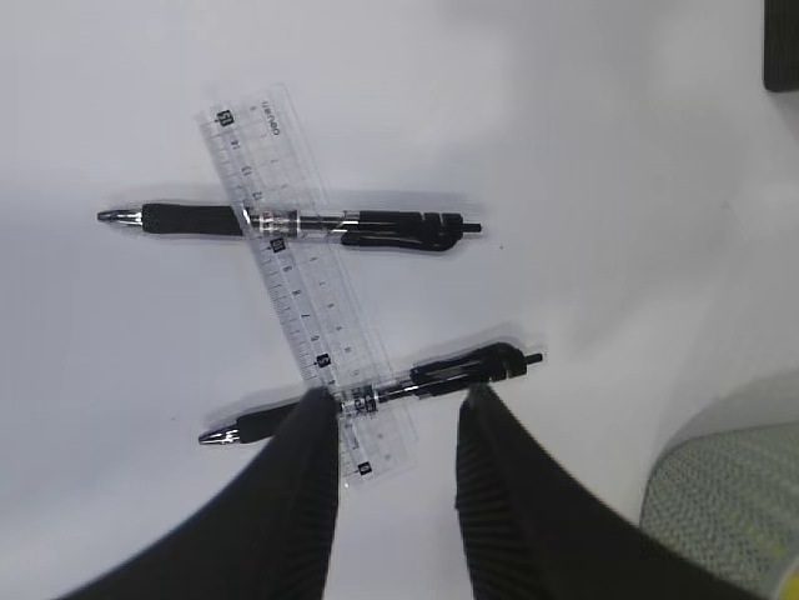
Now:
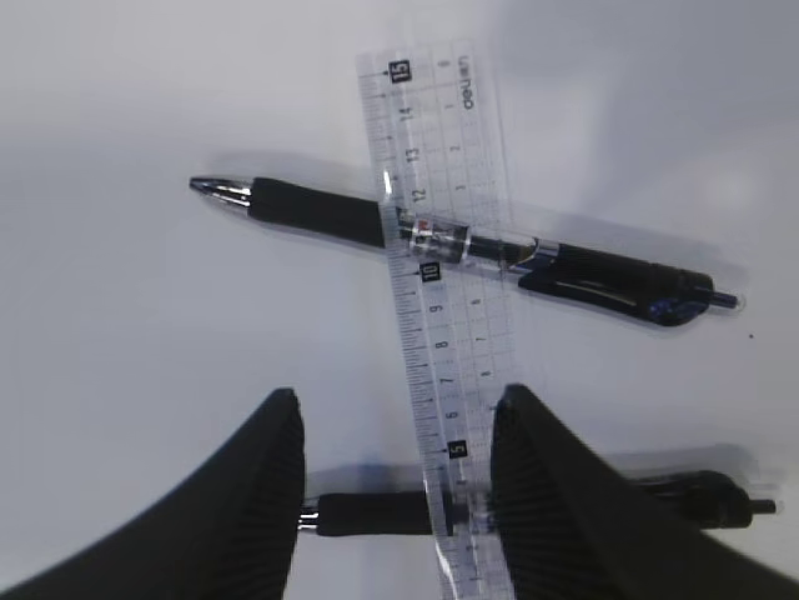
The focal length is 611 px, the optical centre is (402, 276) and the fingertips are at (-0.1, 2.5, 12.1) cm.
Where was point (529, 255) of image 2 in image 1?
[341, 222]
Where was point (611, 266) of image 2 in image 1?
[395, 220]
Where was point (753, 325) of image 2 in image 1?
[500, 241]
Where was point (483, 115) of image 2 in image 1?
[288, 137]
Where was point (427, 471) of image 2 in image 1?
[308, 380]
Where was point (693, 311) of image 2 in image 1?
[455, 239]
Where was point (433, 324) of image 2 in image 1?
[288, 279]
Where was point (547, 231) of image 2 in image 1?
[352, 204]
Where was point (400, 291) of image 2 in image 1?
[260, 262]
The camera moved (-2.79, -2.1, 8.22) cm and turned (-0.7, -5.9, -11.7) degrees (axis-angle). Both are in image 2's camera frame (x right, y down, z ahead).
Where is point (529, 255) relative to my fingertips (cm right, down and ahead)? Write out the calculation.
In image 1: (341, 222)
Lens distortion: small
Without the rotation = (341, 222) rotated by (0.7, 5.9, 11.7) degrees = (417, 210)
Parallax in x = 417 - 529 = -112 px
Pixels from centre = 417 - 402 = 15 px
Depth = (focal length × move right - pixels from centre × move ahead) / parallax = (611 × (-2.79) - 15 × 8.22) / (-112) = (-1704.69 - 123.3) / (-112) = -1827.99 / (-112) = 16.3 cm
Right of the camera = (x - centre x) × depth / focal length = (529 - 402) × 16.3 / 611 = 3.4 cm
Down from the camera = (y - centre y) × depth / focal length = (255 - 276) × 16.3 / 611 = -0.6 cm
Offset = (right, down, depth) - fingertips = (3.4, -0.6, 16.3) - (-0.1, 2.5, 12.1) = (3.5, -3.1, 4.2) cm
Between the fingers? no
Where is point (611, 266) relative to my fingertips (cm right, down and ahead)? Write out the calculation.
In image 1: (395, 220)
Lens distortion: small
Without the rotation = (395, 220) rotated by (0.7, 5.9, 11.7) degrees = (470, 218)
Parallax in x = 470 - 611 = -141 px
Pixels from centre = 470 - 402 = 68 px
Depth = (focal length × move right - pixels from centre × move ahead) / parallax = (611 × (-2.79) - 68 × 8.22) / (-141) = (-1704.69 - 558.96) / (-141) = -2263.65 / (-141) = 16.1 cm
Right of the camera = (x - centre x) × depth / focal length = (611 - 402) × 16.1 / 611 = 5.5 cm
Down from the camera = (y - centre y) × depth / focal length = (266 - 276) × 16.1 / 611 = -0.3 cm
Offset = (right, down, depth) - fingertips = (5.5, -0.3, 16.1) - (-0.1, 2.5, 12.1) = (5.6, -2.8, 4.0) cm
Between the fingers? no
